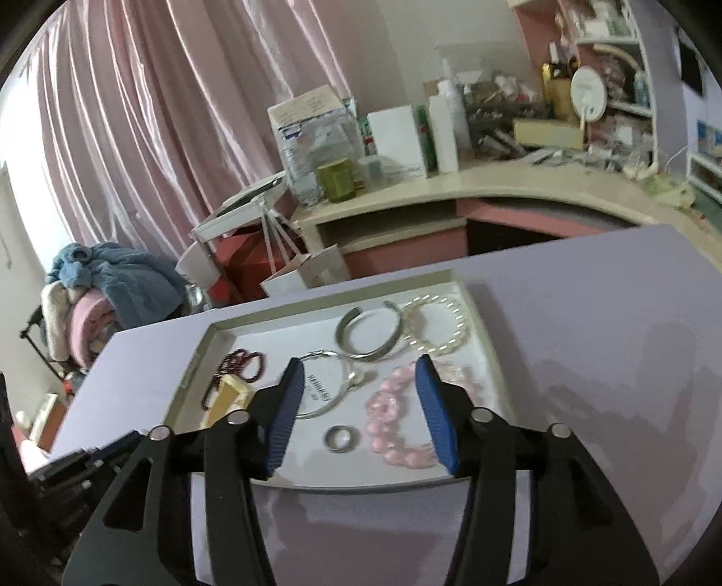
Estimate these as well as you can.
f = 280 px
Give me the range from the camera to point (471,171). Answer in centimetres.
60.3
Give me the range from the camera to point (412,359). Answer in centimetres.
22.6
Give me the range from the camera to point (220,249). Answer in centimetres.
74.1
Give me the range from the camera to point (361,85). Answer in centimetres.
73.1
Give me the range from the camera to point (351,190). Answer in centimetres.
63.0
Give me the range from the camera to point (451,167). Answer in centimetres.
61.6
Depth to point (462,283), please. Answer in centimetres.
24.4
